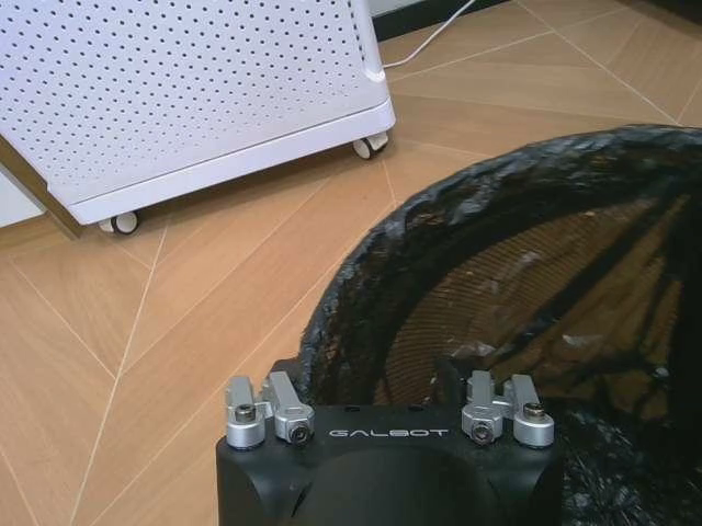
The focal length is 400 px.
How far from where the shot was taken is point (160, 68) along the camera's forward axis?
1.827 ft

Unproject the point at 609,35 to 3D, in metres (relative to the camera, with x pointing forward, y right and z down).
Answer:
(0.768, 0.523, -0.437)

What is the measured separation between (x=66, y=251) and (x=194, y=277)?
334mm

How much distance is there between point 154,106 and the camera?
588 millimetres

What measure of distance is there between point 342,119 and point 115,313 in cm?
49.2

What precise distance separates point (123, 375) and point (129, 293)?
0.520 ft

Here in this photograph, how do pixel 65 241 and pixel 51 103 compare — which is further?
pixel 65 241

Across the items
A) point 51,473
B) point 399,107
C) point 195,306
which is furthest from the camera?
point 399,107

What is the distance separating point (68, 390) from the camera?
58.9cm

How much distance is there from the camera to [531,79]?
2.416 feet

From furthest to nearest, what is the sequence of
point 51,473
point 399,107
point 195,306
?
point 399,107 → point 195,306 → point 51,473

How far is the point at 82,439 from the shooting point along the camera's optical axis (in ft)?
1.719

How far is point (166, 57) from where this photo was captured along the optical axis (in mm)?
549

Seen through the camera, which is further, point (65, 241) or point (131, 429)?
point (65, 241)

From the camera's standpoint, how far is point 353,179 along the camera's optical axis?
70.6cm

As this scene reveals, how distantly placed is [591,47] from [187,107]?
0.753 m

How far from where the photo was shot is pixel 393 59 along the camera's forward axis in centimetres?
89.9

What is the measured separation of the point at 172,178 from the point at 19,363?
38.8 centimetres

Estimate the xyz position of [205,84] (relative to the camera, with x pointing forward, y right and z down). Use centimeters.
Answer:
(58.9, -19.9, -25.9)

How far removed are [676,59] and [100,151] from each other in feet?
3.193

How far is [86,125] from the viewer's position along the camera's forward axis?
593 mm

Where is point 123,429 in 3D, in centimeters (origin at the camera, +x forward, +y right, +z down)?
(51.7, -28.2, 22.0)

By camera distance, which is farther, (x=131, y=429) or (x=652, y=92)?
(x=652, y=92)
